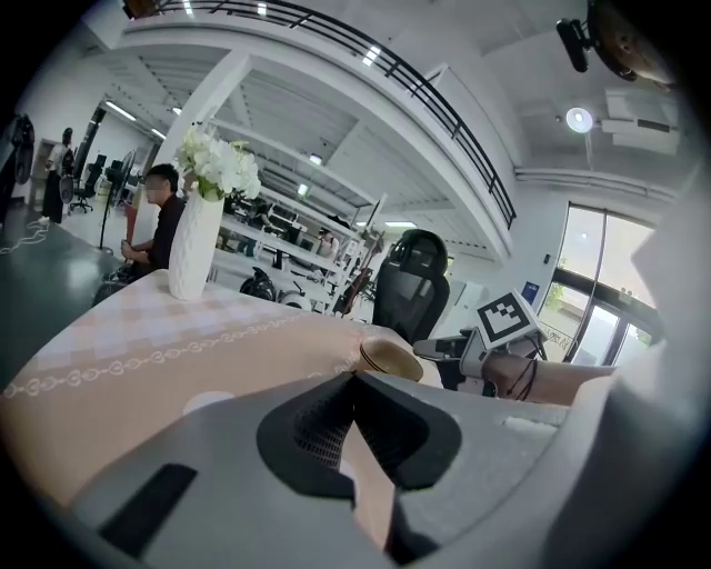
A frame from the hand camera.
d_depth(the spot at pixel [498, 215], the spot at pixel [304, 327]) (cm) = 186
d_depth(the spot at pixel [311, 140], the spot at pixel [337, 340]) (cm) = 206
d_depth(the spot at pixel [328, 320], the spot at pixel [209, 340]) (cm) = 25
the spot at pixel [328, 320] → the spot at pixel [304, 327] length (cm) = 9
